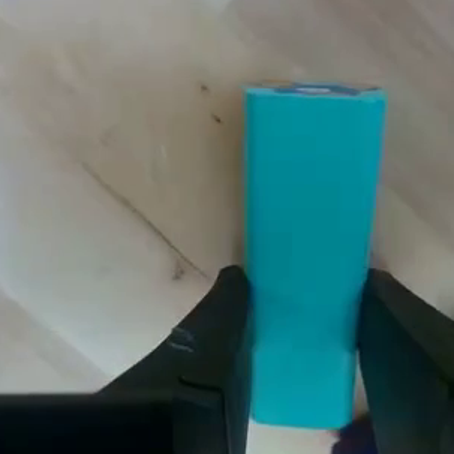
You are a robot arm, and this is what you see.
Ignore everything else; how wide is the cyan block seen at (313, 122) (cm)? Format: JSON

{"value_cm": 2.2}

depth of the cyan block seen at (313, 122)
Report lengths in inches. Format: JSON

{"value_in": 3.1}

